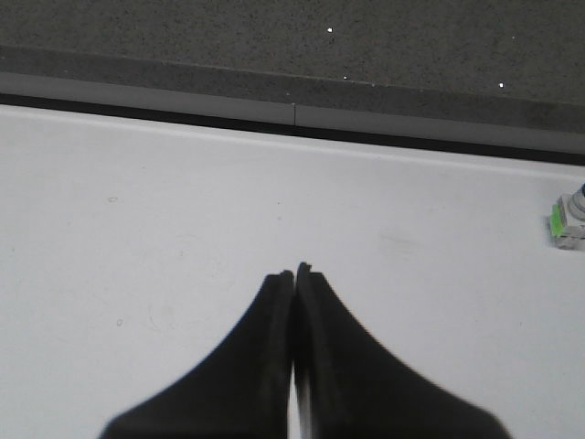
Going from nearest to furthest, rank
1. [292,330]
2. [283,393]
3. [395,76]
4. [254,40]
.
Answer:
[283,393] < [292,330] < [395,76] < [254,40]

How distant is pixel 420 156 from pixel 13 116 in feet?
1.629

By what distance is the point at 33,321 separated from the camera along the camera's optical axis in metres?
0.412

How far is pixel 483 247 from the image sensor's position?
1.514 ft

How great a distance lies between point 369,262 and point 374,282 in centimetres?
2.2

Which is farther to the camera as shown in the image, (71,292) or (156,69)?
(156,69)

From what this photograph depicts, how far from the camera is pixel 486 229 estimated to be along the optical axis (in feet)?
1.555

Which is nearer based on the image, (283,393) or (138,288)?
(283,393)

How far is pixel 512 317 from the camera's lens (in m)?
0.421

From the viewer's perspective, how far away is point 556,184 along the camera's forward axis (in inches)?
19.95

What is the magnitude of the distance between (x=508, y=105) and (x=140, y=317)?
413 mm

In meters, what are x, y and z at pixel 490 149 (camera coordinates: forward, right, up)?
(0.533, 0.233, 0.059)

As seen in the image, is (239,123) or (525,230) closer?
(525,230)

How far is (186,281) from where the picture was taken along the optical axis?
437 millimetres

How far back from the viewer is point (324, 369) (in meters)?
0.071

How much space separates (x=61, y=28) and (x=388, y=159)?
0.392 m

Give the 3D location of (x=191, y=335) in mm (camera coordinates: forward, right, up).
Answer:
(407, -92, -123)

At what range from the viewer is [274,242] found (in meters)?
0.462

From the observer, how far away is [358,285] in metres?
0.437

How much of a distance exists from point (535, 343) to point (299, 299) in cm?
38.5

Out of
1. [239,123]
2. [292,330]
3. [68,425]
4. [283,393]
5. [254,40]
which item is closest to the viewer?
[283,393]

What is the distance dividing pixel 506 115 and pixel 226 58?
0.975 feet

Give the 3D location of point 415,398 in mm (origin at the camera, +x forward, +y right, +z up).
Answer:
(62, 17, -27)
